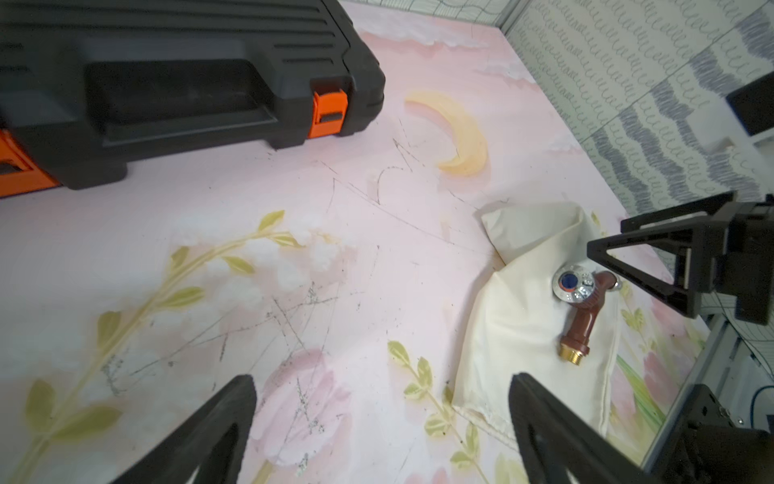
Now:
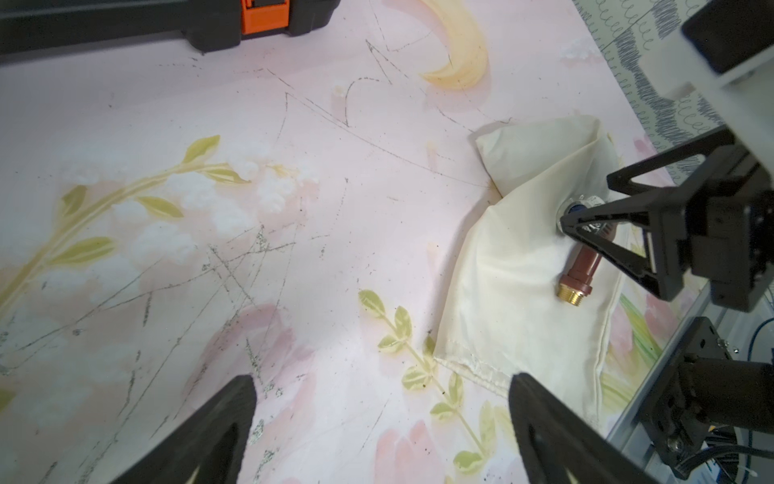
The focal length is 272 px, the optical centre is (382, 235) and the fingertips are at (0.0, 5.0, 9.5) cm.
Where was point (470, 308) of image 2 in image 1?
[482, 361]
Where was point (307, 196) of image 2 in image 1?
[347, 259]
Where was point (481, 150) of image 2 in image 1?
[486, 225]
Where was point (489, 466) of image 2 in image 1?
out of view
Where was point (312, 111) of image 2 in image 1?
[353, 192]
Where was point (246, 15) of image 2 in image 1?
[313, 127]
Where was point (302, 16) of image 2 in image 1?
[350, 125]
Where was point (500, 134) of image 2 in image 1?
[500, 212]
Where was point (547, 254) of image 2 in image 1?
[547, 316]
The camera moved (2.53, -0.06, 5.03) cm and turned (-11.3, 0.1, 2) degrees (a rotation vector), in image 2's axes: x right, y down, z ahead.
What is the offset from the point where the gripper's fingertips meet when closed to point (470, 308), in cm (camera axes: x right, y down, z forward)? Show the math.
In image 1: (482, 361)
Lens distortion: small, but non-square pixels can throw off triangulation
Depth by eye: about 24.0 cm
Right of the camera: about 7.8 cm
Down from the camera: about 6.0 cm
From the fingertips = (right, down, depth) - fingertips = (7.8, 6.0, 24.0) - (0.0, 5.0, 9.5) = (7.8, 1.0, 14.5) cm
Is that point where the fingertips would close? no
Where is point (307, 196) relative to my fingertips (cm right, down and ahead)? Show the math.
In image 1: (347, 259)
Lens distortion: small
With the camera's turn undone = (347, 259) rotated by (11.3, -0.1, -2) degrees = (346, 206)
Parallax in x = 346 - 307 = 39 px
Pixels from centre = 346 - 382 = -36 px
Depth = (focal length * move right - pixels from centre * move ahead) / parallax = (272 * 2.53 - (-36) * 5.03) / 39 = (688.16 - (-181.08)) / 39 = 869.24 / 39 = 22.3 cm
Right of the camera: about -6.1 cm
Down from the camera: about -3.0 cm
From the fingertips = (right, down, depth) - fingertips = (-6.1, -3.0, 22.3) - (0.0, 5.0, 9.5) = (-6.1, -8.0, 12.8) cm
Is that point where the fingertips would close? no
